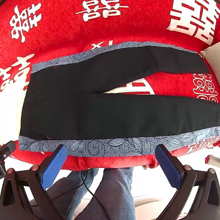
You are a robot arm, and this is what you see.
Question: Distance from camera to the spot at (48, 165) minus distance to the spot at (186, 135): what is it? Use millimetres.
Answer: -174 millimetres

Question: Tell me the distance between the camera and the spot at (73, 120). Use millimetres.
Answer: 285 millimetres

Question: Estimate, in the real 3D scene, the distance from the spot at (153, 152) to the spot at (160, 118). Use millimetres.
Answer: 96 millimetres

